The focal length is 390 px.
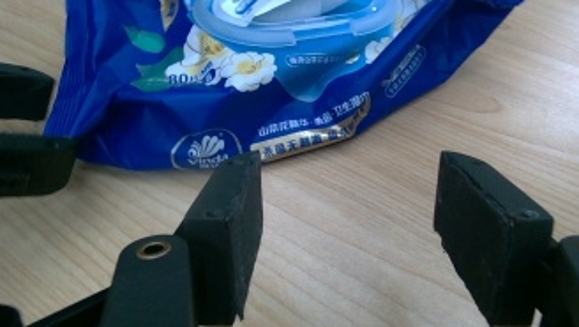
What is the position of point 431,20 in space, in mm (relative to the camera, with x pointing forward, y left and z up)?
(156, -60, 60)

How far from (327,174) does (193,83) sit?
69mm

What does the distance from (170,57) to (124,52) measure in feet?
0.072

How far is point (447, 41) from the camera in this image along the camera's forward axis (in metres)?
0.171

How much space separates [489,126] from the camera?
176 millimetres

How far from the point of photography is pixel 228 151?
166 mm

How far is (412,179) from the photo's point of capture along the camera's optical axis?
0.164 m

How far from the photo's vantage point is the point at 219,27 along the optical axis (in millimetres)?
180

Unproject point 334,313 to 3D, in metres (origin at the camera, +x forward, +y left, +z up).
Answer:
(0.137, -0.016, -0.054)

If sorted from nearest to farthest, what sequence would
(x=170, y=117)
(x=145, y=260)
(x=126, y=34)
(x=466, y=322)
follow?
(x=145, y=260) < (x=466, y=322) < (x=170, y=117) < (x=126, y=34)

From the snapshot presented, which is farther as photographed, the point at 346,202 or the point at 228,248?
the point at 346,202

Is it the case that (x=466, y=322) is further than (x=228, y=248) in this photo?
Yes

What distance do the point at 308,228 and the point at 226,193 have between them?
81mm

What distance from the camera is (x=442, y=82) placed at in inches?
7.12

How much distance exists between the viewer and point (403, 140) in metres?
0.176

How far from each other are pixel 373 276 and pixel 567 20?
19.9 centimetres

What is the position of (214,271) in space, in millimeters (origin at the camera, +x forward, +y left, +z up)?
(73, 14, -20)

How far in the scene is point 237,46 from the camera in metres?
0.171

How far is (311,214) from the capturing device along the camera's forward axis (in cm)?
15.9

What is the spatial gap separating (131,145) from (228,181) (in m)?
0.095

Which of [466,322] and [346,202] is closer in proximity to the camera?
[466,322]

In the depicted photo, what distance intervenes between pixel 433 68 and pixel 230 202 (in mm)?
136

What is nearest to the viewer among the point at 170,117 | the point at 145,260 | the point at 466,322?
the point at 145,260
